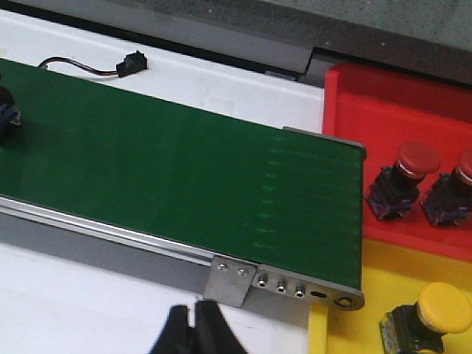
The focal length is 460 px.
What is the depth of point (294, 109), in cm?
54.9
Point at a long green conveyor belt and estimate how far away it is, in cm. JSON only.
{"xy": [187, 182], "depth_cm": 38.0}
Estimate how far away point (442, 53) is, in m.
0.494
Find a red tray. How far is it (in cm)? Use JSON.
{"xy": [380, 107], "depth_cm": 56.0}
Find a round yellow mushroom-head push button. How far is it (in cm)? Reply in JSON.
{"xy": [445, 308], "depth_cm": 32.6}
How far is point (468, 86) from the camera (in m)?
0.528
